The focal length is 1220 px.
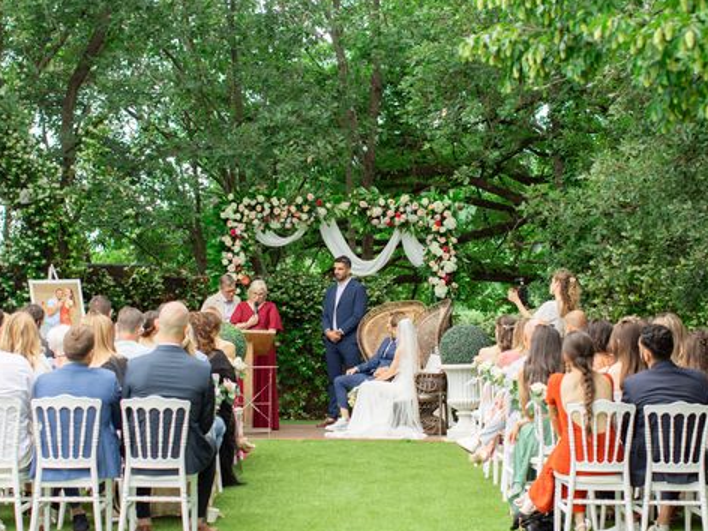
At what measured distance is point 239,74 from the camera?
1738cm

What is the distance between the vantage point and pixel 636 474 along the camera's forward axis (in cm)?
722

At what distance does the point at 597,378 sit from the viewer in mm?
7167

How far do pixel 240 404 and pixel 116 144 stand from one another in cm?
726

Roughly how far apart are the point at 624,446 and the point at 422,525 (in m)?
1.65

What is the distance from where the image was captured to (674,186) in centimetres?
1108

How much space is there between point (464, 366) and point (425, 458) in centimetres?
190

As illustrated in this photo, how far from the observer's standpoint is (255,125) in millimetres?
16713

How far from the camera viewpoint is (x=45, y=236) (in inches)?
623

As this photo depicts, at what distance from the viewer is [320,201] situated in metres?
16.4

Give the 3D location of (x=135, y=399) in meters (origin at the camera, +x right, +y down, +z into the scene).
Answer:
(-1.28, 0.78, 7.12)

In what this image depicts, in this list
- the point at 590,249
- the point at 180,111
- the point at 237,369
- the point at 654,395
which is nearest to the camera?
the point at 654,395

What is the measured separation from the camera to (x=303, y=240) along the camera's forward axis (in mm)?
17730

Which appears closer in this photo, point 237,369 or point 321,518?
point 321,518

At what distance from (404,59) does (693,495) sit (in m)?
10.9

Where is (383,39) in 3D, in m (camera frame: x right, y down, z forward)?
(0.42, -3.23, 17.38)

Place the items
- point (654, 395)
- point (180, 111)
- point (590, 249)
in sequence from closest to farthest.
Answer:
point (654, 395) < point (590, 249) < point (180, 111)

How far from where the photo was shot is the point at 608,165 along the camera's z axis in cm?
1272

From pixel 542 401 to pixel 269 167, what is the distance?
9.70 meters

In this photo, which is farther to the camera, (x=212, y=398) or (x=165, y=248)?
(x=165, y=248)

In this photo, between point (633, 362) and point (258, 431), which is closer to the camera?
point (633, 362)

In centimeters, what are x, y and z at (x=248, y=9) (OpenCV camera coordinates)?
(-149, -359, 1707)

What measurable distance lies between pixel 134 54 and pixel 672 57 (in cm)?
1254
